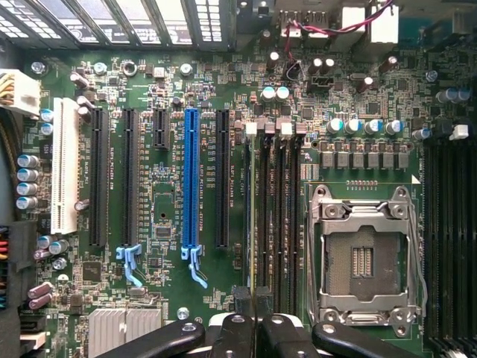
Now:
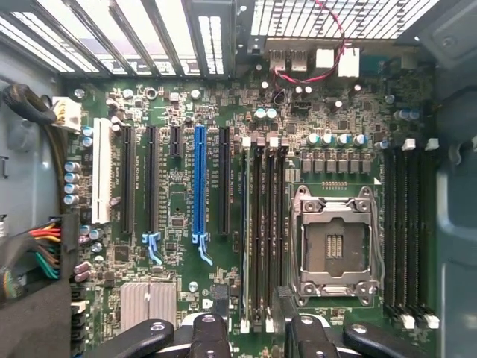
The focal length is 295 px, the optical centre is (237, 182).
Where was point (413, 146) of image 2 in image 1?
[465, 134]
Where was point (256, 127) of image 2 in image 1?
[263, 111]
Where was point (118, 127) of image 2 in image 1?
[86, 110]
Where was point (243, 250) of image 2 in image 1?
[246, 268]
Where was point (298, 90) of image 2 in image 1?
[317, 63]
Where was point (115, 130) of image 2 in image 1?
[83, 114]
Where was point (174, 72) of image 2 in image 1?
[158, 41]
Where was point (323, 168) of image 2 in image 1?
[347, 163]
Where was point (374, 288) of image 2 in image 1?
[413, 315]
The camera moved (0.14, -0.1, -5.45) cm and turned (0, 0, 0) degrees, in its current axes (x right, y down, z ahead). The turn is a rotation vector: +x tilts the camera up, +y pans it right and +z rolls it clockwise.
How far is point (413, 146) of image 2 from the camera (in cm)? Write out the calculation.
In image 1: (465, 134)
Lens distortion: small
Corrected for the turn = (465, 134) rotated by (0, 0, 0) degrees = (465, 134)
Disparity in x = 465 − 413 = 52 px
Pixels from centre = 465 − 237 = 228 px
Depth = (focal length × move right − pixels from centre × move ahead) ÷ disparity = (295 × 0.14 − 228 × (-5.45)) ÷ 52 = (41.3 − (-1242.6)) ÷ 52 = 1283.9 ÷ 52 = 24.7 cm
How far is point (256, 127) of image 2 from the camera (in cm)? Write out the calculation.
In image 1: (263, 111)
Lens distortion: small
Corrected for the turn = (263, 111) rotated by (0, 0, 0) degrees = (263, 111)
Disparity in y = 111 − 127 = -16 px
Pixels from centre = 111 − 182 = -71 px
Depth = (focal length × move down − pixels from centre × move ahead) ÷ disparity = (295 × (-0.1) − (-71) × (-5.45)) ÷ (-16) = (-29.5 − 386.95) ÷ (-16) = -416.45 ÷ (-16) = 26.0 cm
